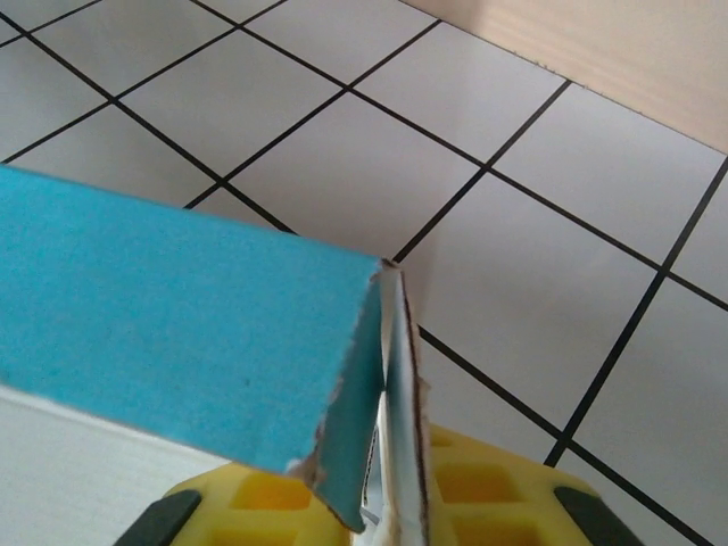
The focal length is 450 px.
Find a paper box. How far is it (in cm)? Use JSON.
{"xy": [274, 366], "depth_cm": 4.4}
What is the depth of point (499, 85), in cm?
27.6
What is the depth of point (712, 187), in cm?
23.7
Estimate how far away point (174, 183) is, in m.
0.234
